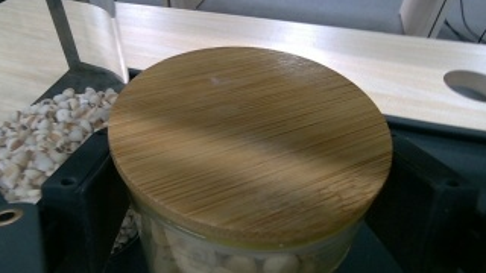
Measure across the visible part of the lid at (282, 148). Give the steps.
Real span ≈ 6.5 cm
Edge pixels: (111, 137), (389, 156)
Apparent span = √((389 - 111)² + (156 - 137)²) = 279 px
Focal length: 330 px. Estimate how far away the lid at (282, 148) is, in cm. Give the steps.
Distance = focal length · real span / apparent span = 330 · 6.5 / 279 = 7.7 cm
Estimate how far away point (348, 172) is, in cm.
7.2
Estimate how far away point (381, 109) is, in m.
0.316
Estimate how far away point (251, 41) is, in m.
0.429
